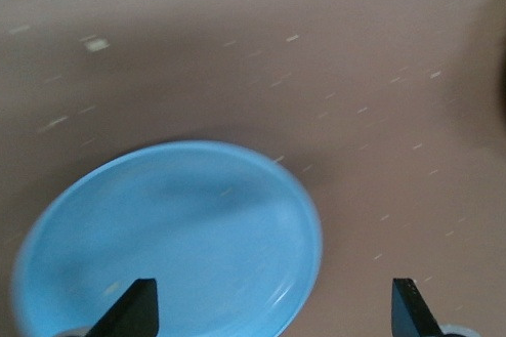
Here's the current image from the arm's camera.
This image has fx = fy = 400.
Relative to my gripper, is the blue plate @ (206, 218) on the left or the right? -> left
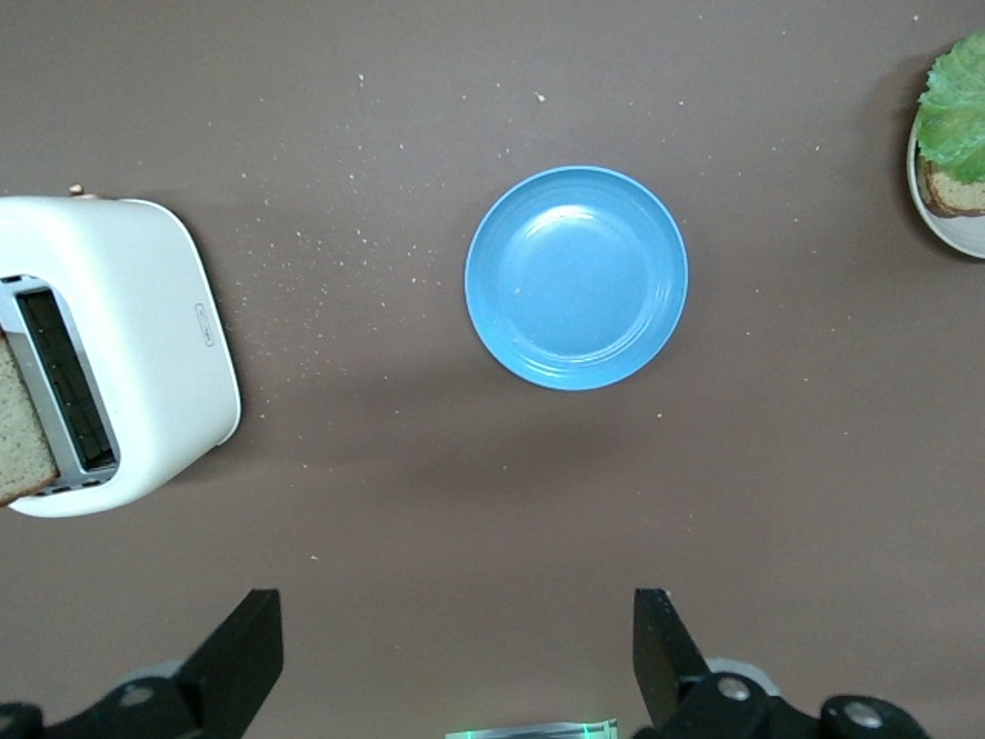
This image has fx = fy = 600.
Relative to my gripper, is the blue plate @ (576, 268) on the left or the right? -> right
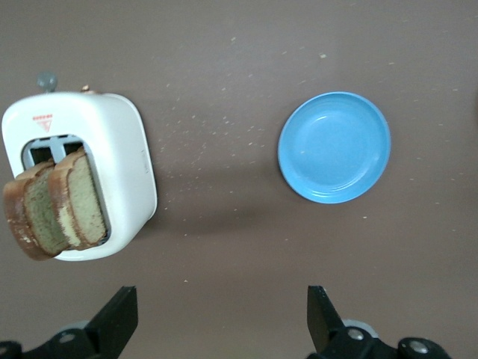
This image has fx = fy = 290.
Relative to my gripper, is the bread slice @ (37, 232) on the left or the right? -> left
